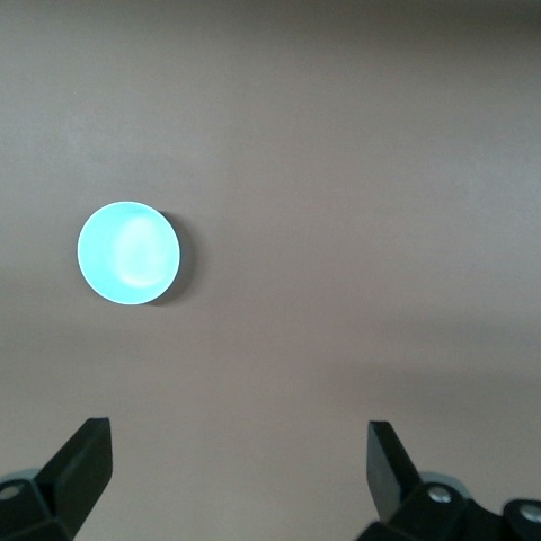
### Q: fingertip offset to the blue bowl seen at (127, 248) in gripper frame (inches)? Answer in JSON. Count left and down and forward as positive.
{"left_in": 6.4, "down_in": -1.8, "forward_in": 15.1}

